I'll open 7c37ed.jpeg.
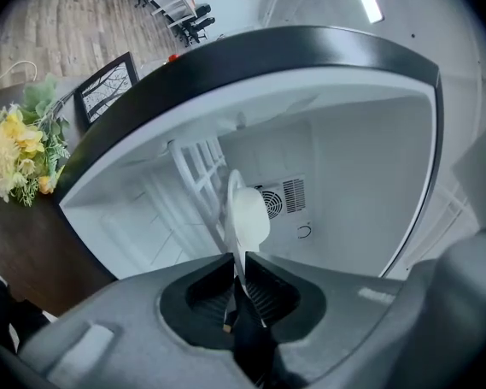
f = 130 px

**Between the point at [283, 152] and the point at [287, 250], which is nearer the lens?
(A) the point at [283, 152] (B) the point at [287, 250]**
A

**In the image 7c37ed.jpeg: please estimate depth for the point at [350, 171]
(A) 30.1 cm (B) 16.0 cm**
B

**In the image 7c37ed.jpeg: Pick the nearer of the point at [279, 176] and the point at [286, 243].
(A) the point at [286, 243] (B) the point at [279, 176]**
B

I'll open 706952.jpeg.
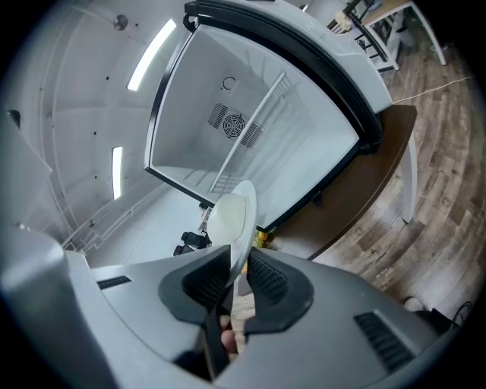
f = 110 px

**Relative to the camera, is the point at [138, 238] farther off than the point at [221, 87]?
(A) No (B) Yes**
B

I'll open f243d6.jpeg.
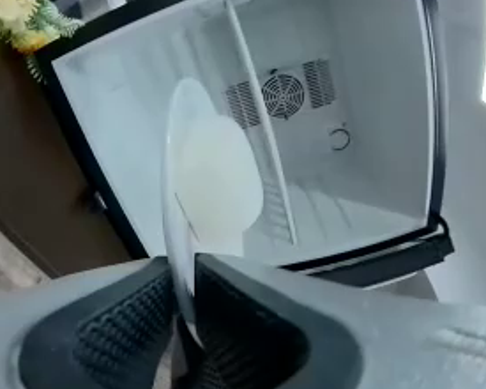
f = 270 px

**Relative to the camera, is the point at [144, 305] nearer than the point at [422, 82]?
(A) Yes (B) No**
A

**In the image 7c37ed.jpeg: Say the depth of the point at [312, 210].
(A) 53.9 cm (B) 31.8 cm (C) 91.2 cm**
B

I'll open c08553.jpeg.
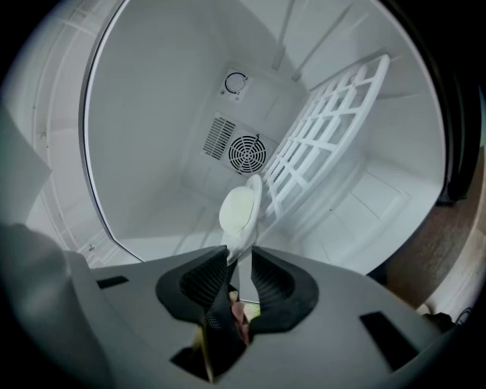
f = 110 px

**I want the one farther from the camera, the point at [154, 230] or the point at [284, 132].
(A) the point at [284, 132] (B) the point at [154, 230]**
A

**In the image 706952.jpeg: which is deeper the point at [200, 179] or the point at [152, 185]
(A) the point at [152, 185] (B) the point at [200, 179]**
A

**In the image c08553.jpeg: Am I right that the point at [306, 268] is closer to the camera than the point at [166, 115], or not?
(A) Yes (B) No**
A

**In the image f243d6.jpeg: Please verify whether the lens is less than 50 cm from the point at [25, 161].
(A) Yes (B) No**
A

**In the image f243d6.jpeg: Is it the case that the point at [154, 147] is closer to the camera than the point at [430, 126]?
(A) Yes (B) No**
B

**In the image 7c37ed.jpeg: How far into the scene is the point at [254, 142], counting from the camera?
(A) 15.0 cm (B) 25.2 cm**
B

